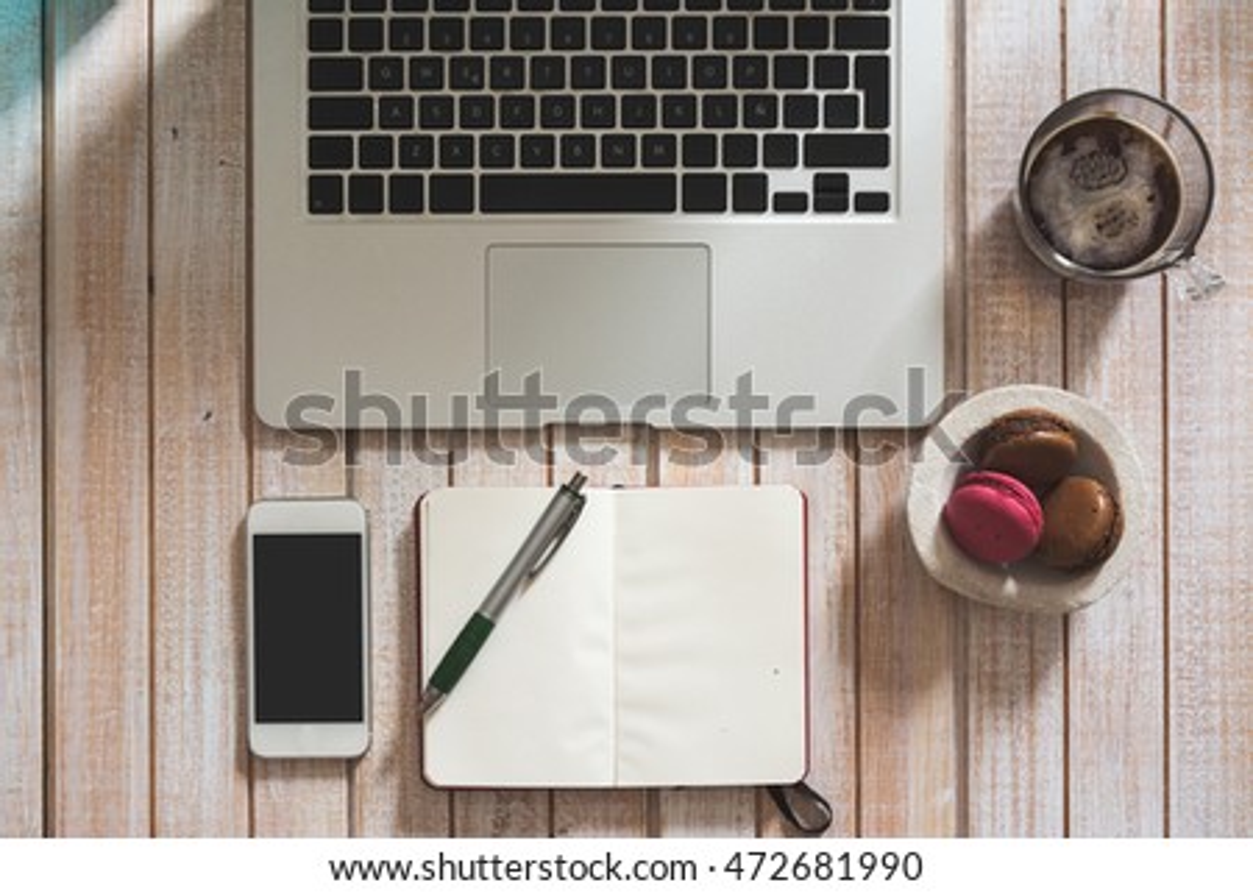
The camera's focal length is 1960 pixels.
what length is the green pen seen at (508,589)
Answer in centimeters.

13.6

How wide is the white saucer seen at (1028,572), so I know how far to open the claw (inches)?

4.4

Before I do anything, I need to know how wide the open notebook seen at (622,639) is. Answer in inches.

7.2

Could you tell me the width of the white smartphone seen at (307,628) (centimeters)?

5.8

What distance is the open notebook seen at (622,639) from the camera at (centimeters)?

94.0

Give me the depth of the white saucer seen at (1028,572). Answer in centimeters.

92.6

